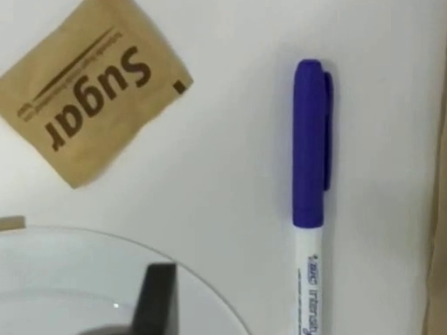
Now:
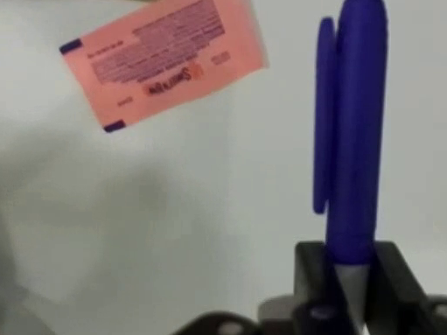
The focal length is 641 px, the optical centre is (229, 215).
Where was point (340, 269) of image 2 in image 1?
on the gripper
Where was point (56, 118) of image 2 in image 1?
out of view
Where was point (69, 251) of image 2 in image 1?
out of view
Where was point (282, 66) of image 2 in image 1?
out of view
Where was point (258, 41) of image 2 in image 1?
out of view
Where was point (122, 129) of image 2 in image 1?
out of view
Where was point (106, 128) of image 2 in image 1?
out of view
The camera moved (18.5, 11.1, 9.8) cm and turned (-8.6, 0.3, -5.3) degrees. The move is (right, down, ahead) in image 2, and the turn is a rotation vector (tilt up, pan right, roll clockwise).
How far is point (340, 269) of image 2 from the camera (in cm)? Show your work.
In image 1: it moves with the camera, so can't triangulate
Estimated depth ≈ 15.5 cm
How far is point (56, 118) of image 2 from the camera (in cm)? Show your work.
In image 1: out of view, so can't triangulate
Estimated depth ≈ 22.5 cm
